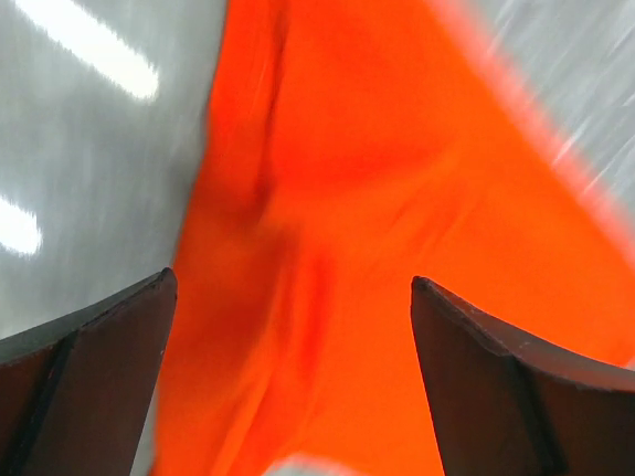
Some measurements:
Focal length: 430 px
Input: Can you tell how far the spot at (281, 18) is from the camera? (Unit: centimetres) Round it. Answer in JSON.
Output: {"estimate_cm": 25}
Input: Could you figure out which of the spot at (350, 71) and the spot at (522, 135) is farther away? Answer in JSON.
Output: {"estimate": "spot at (522, 135)"}
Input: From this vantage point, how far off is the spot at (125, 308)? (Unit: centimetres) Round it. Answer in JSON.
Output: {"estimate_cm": 11}
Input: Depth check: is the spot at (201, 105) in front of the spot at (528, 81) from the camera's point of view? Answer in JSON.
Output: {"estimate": true}
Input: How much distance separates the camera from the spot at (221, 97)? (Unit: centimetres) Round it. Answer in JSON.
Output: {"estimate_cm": 25}
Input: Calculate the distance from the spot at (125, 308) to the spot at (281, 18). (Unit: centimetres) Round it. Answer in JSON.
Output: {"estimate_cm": 21}
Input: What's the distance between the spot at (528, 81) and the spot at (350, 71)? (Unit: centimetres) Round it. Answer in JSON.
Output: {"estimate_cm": 17}
